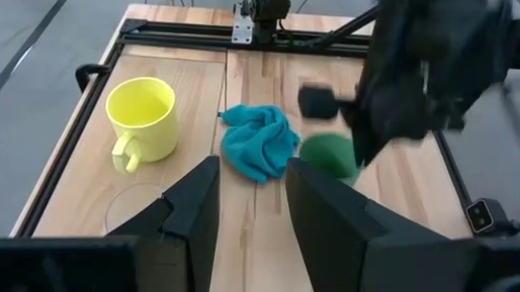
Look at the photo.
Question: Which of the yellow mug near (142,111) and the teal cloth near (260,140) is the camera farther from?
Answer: I think the teal cloth.

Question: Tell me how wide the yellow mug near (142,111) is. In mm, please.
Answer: About 75 mm across.

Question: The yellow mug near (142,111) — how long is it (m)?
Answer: 0.112 m.

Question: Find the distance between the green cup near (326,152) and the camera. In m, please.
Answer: Roughly 0.464 m.

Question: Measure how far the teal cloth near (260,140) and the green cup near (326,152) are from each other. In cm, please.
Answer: They're about 14.8 cm apart.

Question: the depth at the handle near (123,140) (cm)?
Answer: Somewhere near 38.9 cm.

